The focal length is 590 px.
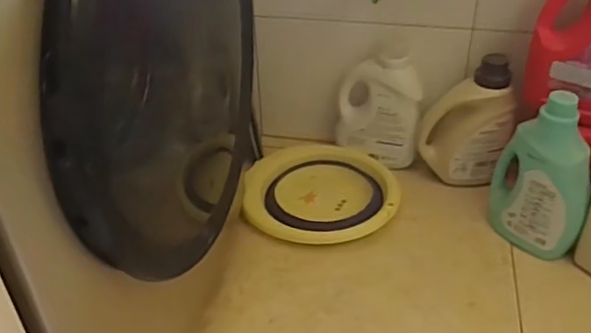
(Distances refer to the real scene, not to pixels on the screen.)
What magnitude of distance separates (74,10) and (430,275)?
779 mm

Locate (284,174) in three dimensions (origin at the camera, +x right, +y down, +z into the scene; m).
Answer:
(-0.023, 0.017, 1.219)

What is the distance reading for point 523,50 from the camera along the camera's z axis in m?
1.14

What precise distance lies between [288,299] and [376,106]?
0.46 metres

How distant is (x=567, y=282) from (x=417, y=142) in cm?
39.4

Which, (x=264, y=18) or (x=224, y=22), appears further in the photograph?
(x=264, y=18)

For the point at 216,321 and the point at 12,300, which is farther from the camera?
the point at 216,321

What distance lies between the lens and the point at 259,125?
4.595ft

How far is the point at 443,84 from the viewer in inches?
47.50

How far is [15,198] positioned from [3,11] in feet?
0.50

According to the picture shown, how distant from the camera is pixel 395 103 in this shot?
121.0 cm

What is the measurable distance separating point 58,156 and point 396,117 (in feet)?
2.76

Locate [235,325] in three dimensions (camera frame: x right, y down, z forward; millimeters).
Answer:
(-93, 247, 910)

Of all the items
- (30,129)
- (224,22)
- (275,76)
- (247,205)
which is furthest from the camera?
(275,76)

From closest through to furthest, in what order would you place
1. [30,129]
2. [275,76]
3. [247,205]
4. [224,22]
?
[30,129] < [224,22] < [247,205] < [275,76]

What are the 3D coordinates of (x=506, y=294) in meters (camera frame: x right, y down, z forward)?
(0.362, 0.220, 1.005)

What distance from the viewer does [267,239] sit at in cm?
110.4

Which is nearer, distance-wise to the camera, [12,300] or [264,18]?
[12,300]

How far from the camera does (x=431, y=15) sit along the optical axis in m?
1.14

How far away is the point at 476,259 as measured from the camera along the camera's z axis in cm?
106.8

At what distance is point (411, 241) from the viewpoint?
110.6 cm

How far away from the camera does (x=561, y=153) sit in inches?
38.13

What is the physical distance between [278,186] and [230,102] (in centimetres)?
31.4
